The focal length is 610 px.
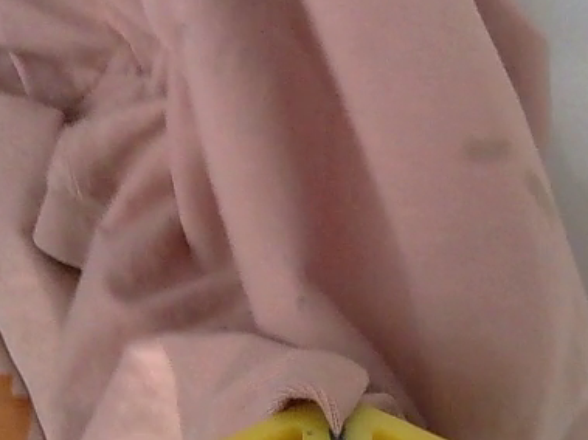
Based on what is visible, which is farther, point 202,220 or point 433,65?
point 202,220

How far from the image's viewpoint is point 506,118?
0.131 meters

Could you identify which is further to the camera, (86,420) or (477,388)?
(86,420)

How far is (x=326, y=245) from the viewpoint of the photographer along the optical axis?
0.135 m

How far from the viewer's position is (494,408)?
0.119m

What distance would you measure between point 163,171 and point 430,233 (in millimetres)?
95

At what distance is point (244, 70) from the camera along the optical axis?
0.148m

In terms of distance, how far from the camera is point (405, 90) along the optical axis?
0.133 metres

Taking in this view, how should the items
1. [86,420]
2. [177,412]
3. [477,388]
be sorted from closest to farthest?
[477,388] < [177,412] < [86,420]

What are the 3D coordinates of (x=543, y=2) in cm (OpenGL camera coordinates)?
(7.6, 6.7, -18.1)

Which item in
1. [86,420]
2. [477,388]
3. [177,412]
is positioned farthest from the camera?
[86,420]

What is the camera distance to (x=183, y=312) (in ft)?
0.559

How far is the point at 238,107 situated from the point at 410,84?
4.1 cm

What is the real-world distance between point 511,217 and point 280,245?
1.95 inches

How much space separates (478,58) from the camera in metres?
0.134

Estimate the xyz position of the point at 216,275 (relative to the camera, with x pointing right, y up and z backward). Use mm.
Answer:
(-22, -15, -174)

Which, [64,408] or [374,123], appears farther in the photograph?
[64,408]

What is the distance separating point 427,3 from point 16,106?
153mm

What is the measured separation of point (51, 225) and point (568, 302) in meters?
0.159

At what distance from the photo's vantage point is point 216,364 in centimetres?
13.1

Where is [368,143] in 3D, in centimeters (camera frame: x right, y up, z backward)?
(1.7, 1.7, -13.5)

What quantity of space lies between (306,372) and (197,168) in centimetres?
9.4

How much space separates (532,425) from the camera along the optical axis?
0.120m
